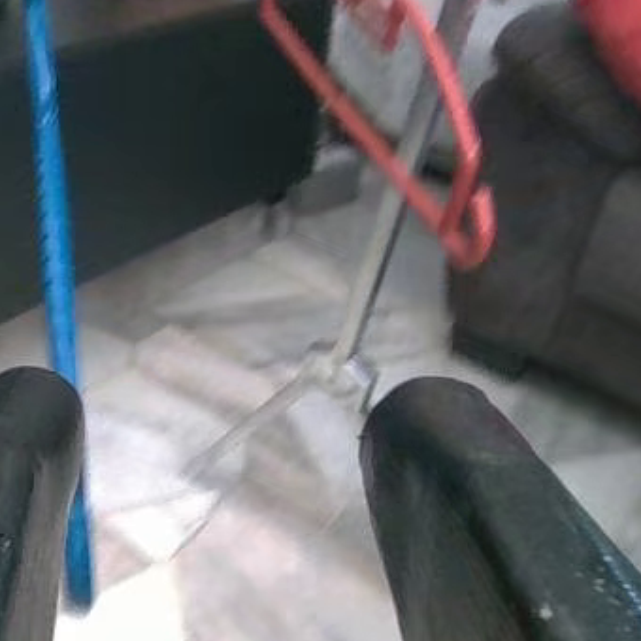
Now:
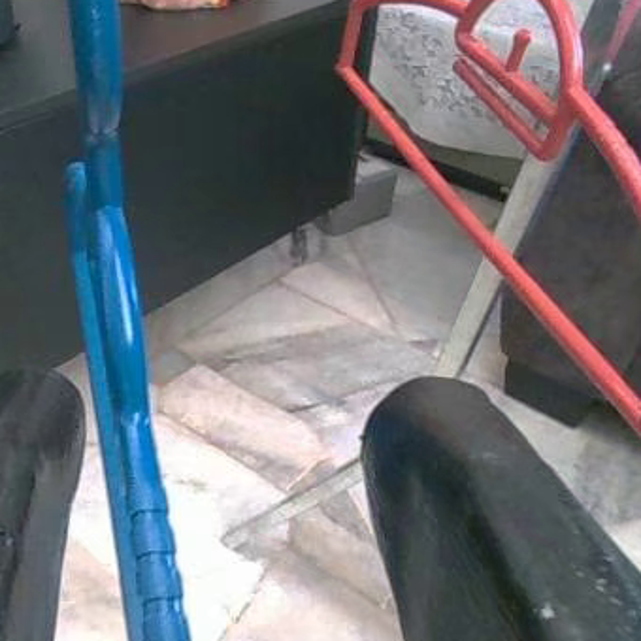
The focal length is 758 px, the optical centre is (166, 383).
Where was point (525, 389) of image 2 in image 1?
[468, 346]
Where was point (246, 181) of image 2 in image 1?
[211, 150]
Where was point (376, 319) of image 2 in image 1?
[336, 290]
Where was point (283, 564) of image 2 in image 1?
[237, 494]
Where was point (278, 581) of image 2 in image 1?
[230, 507]
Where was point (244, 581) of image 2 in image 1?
[199, 507]
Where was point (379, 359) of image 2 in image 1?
[337, 323]
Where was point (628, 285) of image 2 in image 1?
[551, 247]
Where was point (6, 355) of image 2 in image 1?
out of view
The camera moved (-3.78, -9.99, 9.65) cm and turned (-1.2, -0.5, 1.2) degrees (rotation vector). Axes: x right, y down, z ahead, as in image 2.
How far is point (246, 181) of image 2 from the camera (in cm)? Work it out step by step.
Match in image 1: (211, 150)
Lens distortion: small
With the camera's turn undone = (211, 150) rotated by (1.2, 0.5, -1.2) degrees = (213, 131)
Parallax in y = 131 - 181 = -50 px
Pixels from centre = 131 - 383 = -252 px
Depth = (focal length · move down - pixels from centre · move ahead) / parallax = (758 · (-9.99) - (-252) · 9.65) / (-50) = (-7572.42 - (-2431.8)) / (-50) = -5140.62 / (-50) = 102.8 cm
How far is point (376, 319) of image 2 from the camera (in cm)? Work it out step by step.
Match in image 1: (336, 290)
Lens distortion: small
With the camera's turn undone = (336, 290) rotated by (1.2, 0.5, -1.2) degrees = (341, 270)
Parallax in y = 270 - 319 = -49 px
Pixels from centre = 270 - 383 = -113 px
Depth = (focal length · move down - pixels from centre · move ahead) / parallax = (758 · (-9.99) - (-113) · 9.65) / (-49) = (-7572.42 - (-1090.45)) / (-49) = -6481.97 / (-49) = 132.3 cm
